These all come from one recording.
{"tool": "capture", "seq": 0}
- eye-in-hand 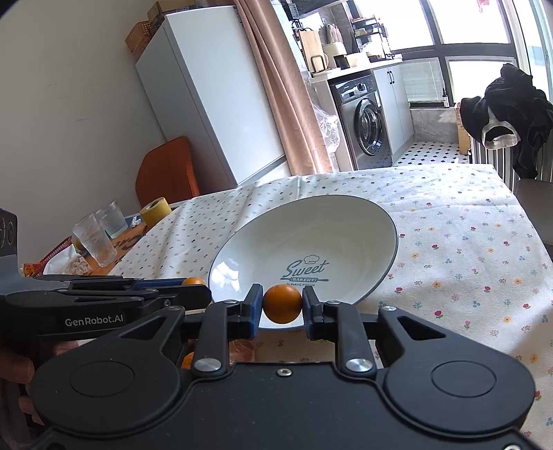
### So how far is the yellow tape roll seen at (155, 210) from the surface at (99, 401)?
approximately 64 cm

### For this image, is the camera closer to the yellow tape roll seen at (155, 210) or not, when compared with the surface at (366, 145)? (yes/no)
yes

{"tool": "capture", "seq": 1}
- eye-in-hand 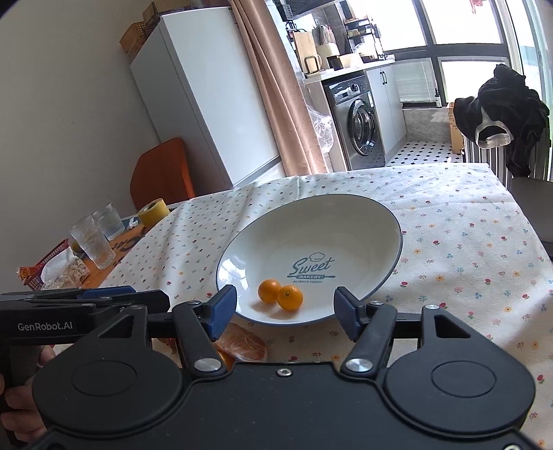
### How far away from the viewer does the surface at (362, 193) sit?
approximately 40 cm

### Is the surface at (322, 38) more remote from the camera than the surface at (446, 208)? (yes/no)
yes

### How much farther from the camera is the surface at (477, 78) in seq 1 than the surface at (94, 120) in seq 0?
61 cm

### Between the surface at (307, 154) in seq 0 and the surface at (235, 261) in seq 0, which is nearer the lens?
the surface at (235, 261) in seq 0

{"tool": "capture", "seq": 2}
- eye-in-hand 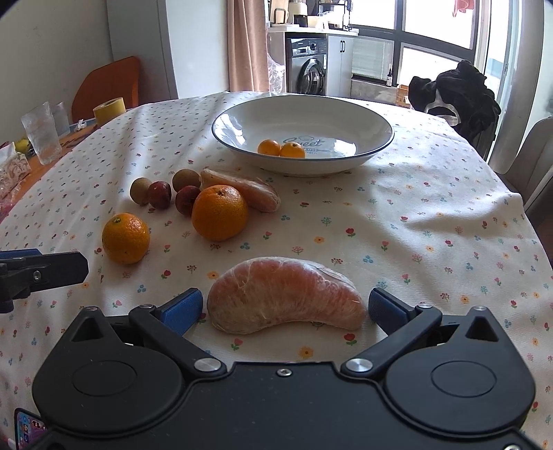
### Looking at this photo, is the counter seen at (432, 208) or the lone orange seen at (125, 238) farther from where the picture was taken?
the counter

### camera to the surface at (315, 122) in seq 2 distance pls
approximately 34 cm

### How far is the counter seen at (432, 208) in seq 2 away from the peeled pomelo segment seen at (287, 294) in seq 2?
approximately 17 cm

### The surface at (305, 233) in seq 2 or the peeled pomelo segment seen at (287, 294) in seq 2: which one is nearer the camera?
the peeled pomelo segment seen at (287, 294) in seq 2

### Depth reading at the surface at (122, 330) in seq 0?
approximately 7 cm

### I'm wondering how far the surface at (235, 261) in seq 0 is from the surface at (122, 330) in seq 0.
approximately 25 cm

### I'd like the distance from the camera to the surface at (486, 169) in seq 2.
approximately 28 cm

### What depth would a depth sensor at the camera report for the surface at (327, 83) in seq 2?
approximately 198 cm

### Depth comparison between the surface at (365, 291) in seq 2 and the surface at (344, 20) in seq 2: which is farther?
the surface at (344, 20) in seq 2

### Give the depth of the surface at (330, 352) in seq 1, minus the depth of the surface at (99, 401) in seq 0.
17 cm

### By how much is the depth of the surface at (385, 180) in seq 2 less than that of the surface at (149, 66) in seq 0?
76 cm

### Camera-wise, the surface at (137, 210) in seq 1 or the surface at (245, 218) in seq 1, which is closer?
the surface at (245, 218) in seq 1

